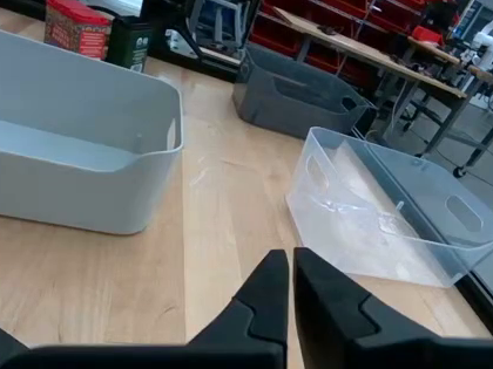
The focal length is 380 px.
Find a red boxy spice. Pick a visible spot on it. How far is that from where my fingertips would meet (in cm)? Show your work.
Where the fingertips would meet: pixel (285, 264), depth ~ 10.9 cm
Red boxy spice: pixel (76, 27), depth ~ 42.4 cm
Forward = object depth - fingertip depth = 42.4 - 10.9 = 31.5 cm
Right of the fingertips ~ -20.4 cm
Down from the fingertips ~ -21.3 cm
Total distance = sqrt(forward**2 + right**2 + down**2) = sqrt(31.5**2 + (-20.4)**2 + (-21.3)**2) = 43.2 cm
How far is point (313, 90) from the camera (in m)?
0.675
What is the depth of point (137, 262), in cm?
26.9
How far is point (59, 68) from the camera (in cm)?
32.5
